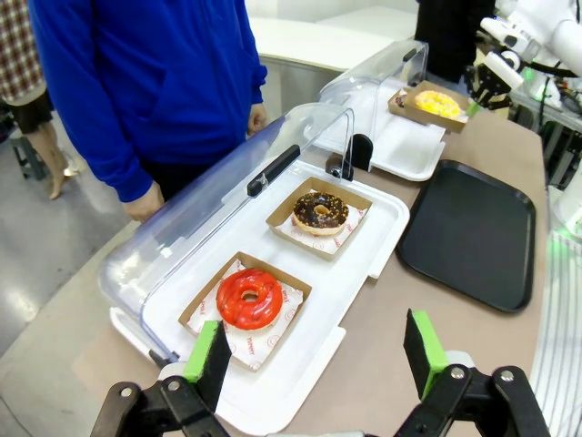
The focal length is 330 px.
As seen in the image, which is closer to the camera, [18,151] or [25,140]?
[25,140]

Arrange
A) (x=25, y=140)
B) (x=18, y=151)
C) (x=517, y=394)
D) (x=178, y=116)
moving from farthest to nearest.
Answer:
(x=18, y=151) > (x=25, y=140) > (x=178, y=116) > (x=517, y=394)

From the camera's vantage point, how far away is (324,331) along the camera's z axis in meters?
0.44

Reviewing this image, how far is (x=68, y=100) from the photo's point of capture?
37.8 centimetres

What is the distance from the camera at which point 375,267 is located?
48.6 centimetres

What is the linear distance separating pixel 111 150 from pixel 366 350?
48.4 cm

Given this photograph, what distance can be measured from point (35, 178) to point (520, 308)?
3.29 m

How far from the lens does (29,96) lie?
151.7 centimetres

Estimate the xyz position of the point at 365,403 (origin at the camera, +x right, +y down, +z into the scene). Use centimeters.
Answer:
(9.5, 23.0, 37.1)

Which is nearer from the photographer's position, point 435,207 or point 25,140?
point 435,207

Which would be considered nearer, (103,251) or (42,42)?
(42,42)

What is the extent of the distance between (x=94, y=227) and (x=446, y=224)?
2.05m

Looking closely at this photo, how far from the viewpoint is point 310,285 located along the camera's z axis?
489mm

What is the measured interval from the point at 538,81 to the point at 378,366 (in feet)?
6.67

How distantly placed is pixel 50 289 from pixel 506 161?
2238 mm

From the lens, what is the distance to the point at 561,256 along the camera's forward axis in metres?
0.70

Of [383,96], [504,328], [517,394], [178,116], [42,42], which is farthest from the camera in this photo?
[383,96]

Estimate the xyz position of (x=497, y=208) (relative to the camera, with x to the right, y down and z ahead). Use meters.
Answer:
(0.439, -0.033, 0.605)

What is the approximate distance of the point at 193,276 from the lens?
0.50m

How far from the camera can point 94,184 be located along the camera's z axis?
85.80 inches

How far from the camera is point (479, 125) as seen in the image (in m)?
0.84

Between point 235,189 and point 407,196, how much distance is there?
1.304 ft

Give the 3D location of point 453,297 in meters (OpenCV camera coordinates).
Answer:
(0.257, 0.117, 0.470)
